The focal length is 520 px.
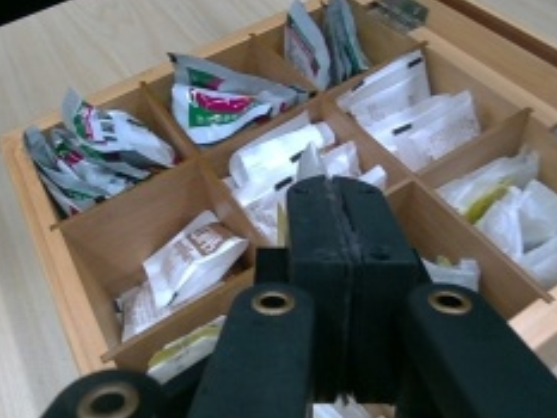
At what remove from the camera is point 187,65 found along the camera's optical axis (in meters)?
0.274

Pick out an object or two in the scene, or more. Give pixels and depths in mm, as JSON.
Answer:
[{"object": "sachets", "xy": [280, 151], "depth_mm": 252}]

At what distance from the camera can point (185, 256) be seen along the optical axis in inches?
9.15

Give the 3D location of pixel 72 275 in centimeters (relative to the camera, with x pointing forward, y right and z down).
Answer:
(20.8, -8.2, 2.6)

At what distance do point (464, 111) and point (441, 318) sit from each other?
0.212m

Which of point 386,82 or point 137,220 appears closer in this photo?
point 137,220

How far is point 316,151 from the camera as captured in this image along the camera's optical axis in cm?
25.2

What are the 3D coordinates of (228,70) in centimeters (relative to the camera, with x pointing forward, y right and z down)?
(26.3, -2.6, -7.1)

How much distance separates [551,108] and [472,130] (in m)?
0.038

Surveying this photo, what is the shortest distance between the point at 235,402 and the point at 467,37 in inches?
10.21

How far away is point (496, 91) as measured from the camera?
246mm

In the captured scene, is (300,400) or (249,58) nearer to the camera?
(300,400)

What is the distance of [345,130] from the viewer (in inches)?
9.84

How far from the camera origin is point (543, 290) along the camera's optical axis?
182mm

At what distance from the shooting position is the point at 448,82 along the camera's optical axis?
27.0 cm

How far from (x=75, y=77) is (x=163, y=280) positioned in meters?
0.251

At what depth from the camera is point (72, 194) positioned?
24.3cm

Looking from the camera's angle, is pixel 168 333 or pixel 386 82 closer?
pixel 168 333
